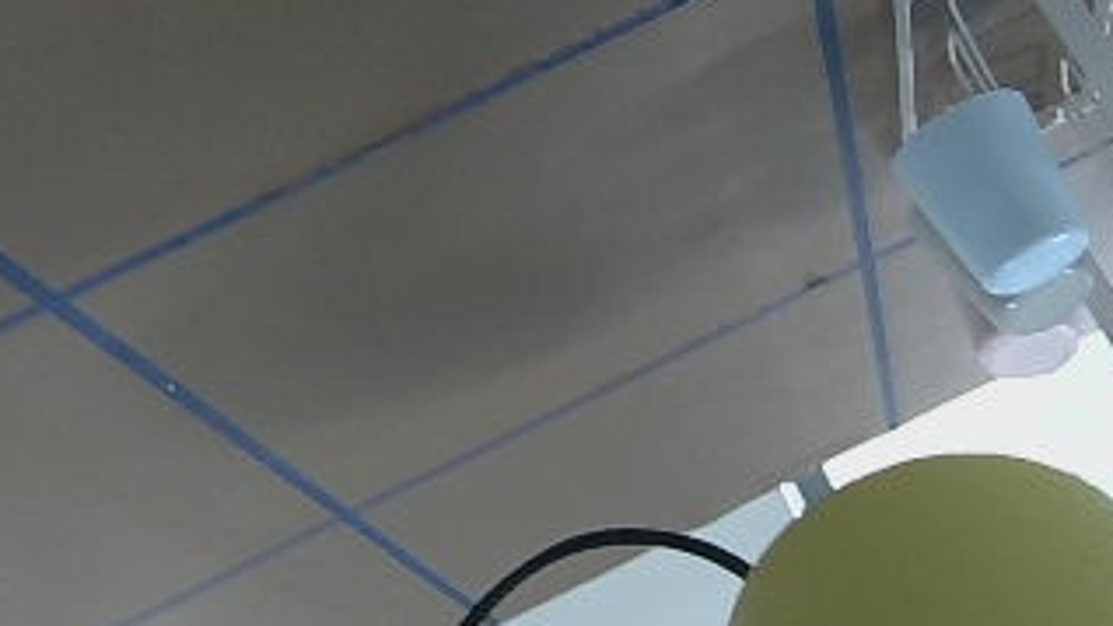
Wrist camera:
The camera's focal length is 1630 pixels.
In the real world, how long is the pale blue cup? My estimate is 10 centimetres.
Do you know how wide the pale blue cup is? 7 centimetres or so.
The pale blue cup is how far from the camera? Its depth is about 80 centimetres.
